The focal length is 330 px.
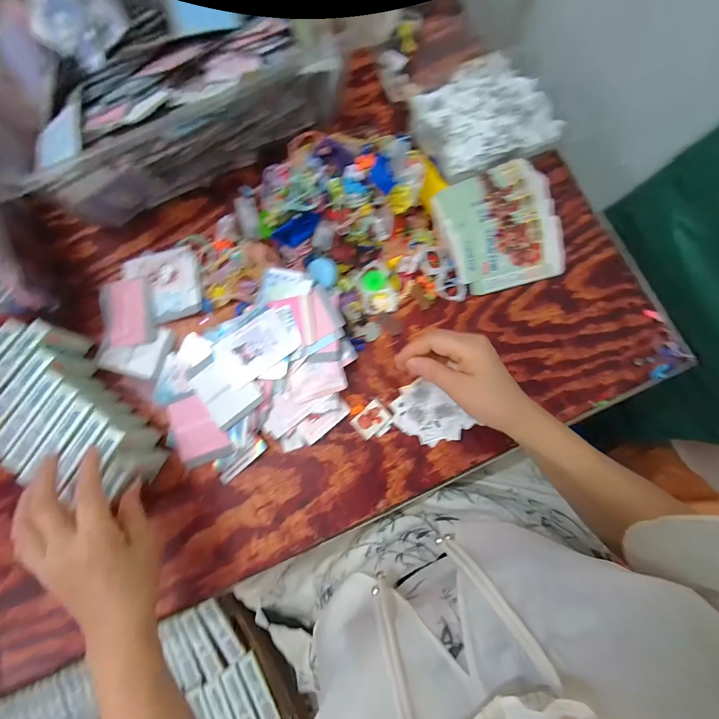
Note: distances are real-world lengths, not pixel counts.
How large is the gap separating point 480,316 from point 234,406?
327 millimetres

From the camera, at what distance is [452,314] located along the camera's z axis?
1.453 ft

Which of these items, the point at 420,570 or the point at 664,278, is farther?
the point at 664,278

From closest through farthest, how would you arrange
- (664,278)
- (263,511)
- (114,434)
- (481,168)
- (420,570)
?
(420,570) < (114,434) < (263,511) < (481,168) < (664,278)

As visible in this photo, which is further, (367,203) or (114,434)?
(367,203)

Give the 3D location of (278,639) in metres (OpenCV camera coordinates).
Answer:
(-0.109, 0.376, 0.448)

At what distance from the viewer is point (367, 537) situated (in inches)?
15.65

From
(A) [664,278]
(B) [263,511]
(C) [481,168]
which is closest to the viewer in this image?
(B) [263,511]

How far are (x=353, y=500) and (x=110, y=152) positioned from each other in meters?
0.471

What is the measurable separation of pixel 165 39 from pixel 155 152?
176mm

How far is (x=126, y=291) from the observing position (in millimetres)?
435

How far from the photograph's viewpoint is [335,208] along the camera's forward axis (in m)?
0.408

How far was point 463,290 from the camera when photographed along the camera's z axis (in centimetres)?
43.8

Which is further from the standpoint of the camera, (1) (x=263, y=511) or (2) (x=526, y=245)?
(2) (x=526, y=245)

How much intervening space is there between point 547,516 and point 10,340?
64.3 cm

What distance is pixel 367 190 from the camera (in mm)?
410

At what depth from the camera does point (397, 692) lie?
0.191 metres

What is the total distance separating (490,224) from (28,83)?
63.6 centimetres

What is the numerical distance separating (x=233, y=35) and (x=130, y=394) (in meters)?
0.491

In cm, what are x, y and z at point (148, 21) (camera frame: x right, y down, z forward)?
(-26.8, -42.9, 42.3)

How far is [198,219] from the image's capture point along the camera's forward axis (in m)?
0.464

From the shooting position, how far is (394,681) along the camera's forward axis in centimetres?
19.6

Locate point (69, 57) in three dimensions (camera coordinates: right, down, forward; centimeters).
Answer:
(-35.9, -37.4, 41.2)
